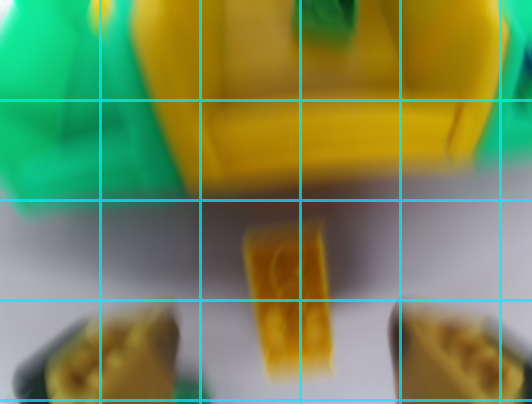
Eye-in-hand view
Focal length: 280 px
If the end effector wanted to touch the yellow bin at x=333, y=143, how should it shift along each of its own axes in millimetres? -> 16 mm to the right, 57 mm up and 32 mm forward.
